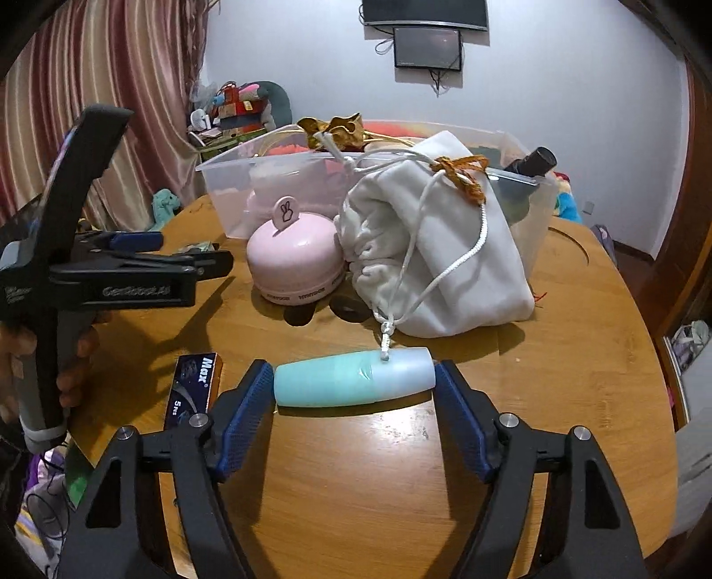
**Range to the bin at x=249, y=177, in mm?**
Approx. 175 mm

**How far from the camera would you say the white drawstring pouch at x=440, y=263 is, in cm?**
Approx. 11.4 cm

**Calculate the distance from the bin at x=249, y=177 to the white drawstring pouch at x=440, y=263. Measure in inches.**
Approx. 5.7 in

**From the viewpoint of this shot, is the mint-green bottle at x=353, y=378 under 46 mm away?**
No

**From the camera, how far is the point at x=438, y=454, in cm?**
Approx. 9.7 cm

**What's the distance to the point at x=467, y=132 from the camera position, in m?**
Approx. 0.228 m

